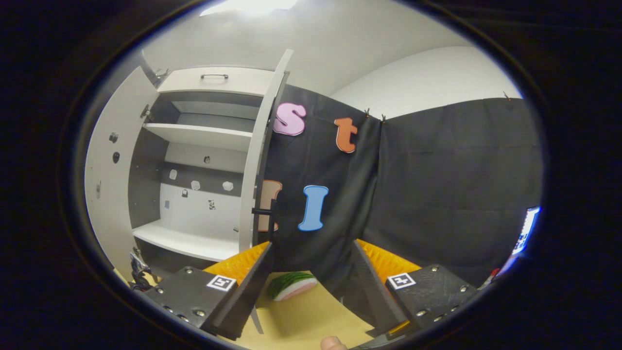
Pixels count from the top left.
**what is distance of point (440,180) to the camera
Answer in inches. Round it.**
25 inches

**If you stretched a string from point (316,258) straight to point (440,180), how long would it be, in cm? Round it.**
93 centimeters

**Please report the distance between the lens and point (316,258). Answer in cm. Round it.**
91 centimeters

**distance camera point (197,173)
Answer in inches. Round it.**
24 inches

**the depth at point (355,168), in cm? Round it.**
99 centimeters

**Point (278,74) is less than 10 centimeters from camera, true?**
No

